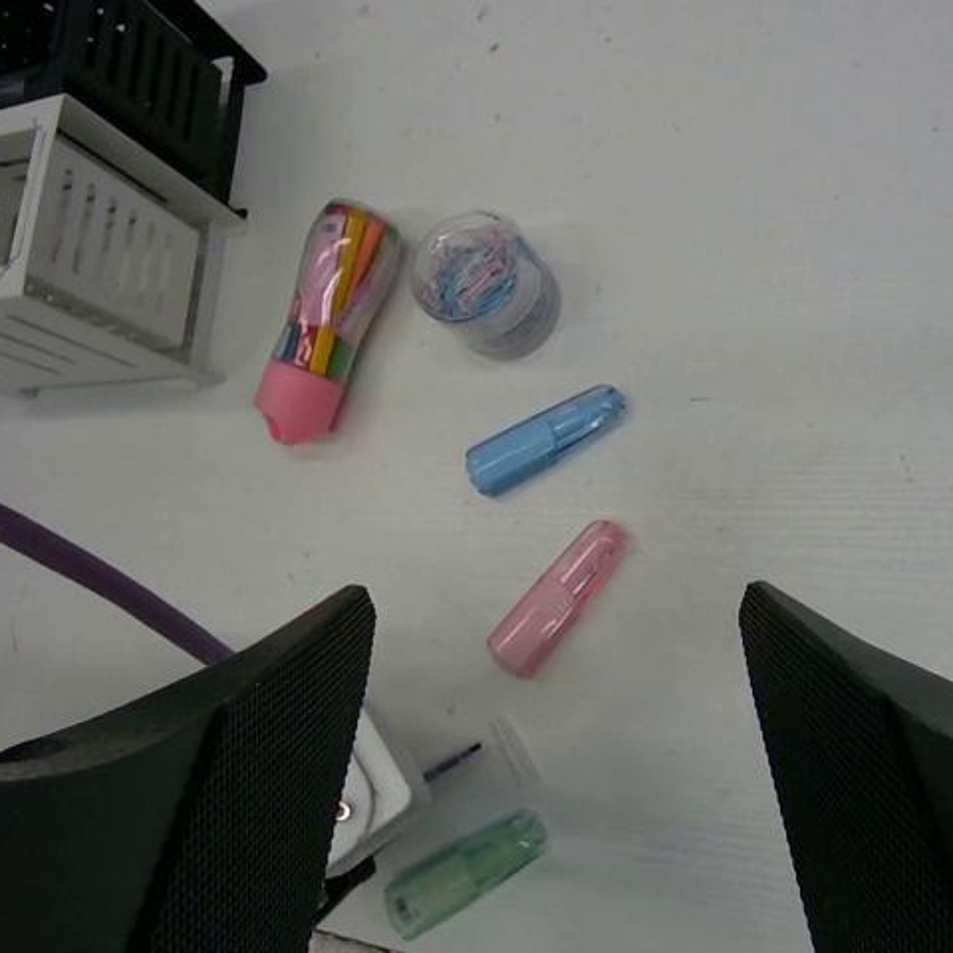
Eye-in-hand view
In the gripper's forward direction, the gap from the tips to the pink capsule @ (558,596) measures 11.3 centimetres.
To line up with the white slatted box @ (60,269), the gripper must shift left.
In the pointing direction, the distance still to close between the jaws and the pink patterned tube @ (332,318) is 25.0 centimetres.
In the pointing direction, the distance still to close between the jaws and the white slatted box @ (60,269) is 24.3 centimetres.
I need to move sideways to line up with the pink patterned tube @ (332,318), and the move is 12.1 centimetres to the left.
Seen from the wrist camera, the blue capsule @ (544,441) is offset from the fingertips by 0.8 centimetres to the left.
